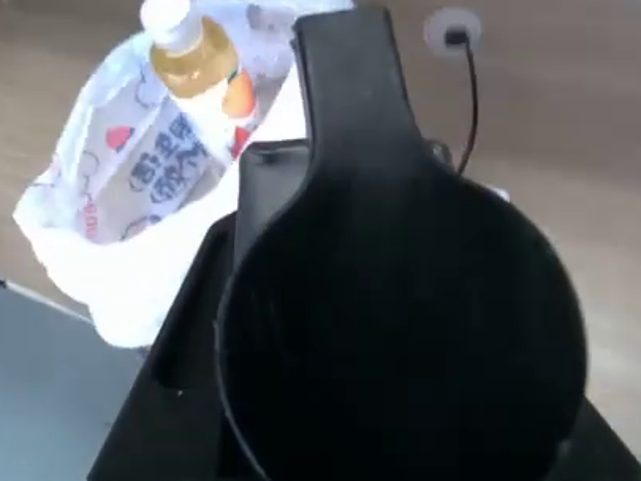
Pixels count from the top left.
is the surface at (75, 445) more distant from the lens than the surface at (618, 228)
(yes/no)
yes

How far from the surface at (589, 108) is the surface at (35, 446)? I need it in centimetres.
126.6 cm

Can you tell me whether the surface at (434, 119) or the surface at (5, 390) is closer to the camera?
the surface at (434, 119)

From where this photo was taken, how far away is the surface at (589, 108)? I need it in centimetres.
46.8 cm

